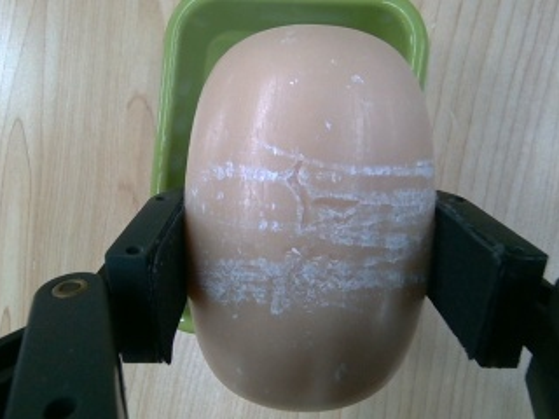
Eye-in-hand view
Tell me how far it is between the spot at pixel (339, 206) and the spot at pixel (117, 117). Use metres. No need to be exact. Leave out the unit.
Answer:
0.14
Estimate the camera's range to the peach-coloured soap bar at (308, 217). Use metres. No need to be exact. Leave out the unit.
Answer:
0.08
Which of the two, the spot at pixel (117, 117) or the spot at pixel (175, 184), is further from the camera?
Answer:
spot at pixel (117, 117)
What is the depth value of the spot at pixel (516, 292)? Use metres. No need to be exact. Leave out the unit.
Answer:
0.07
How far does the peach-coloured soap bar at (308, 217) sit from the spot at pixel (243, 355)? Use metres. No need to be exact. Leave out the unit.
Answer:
0.03
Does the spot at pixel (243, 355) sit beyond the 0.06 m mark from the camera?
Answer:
Yep
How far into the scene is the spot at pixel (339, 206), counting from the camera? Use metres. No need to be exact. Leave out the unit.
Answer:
0.08
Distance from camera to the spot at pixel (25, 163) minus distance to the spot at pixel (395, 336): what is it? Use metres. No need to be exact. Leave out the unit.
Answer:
0.10
